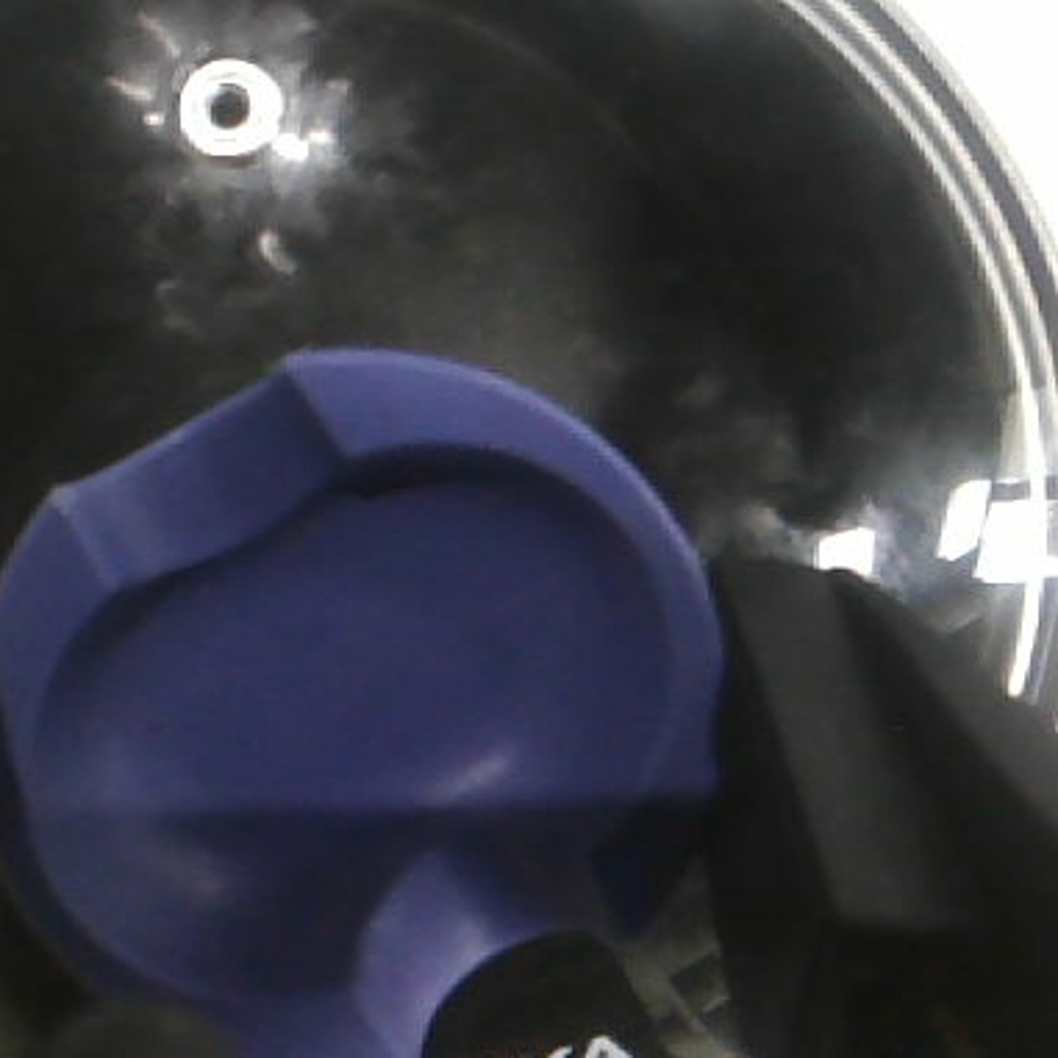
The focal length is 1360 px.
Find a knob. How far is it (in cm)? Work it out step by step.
Position in the image: (362, 665)
Edges: (31, 907), (666, 508)
Size in pixels = sqrt((666 - 31)^2 + (907 - 508)^2) = 750 px
Physical size: about 5.4 cm
Depth = focal length * physical size / size in pixels = 1360 * 5.4 / 750 = 9.8 cm
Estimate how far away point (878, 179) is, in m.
0.165
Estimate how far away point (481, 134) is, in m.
0.250
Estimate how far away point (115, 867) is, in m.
0.100
